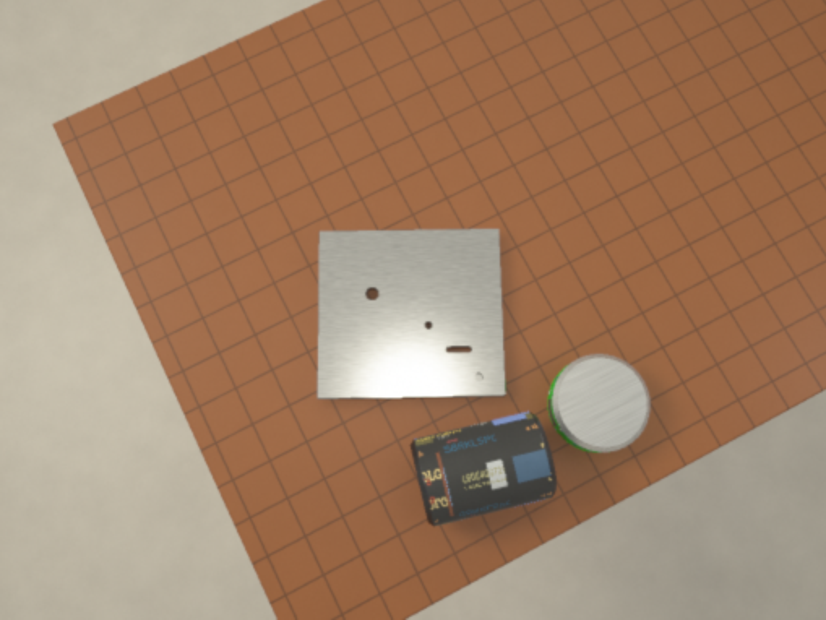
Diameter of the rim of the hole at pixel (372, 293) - 13 mm
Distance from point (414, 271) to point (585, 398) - 190 mm
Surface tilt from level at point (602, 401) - 0°
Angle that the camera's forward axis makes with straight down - 11°
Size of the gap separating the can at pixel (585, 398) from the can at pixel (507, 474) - 18 mm
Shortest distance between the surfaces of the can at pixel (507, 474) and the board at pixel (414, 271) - 25 mm
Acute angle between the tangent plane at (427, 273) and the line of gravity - 90°
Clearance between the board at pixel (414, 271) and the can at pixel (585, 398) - 39 mm
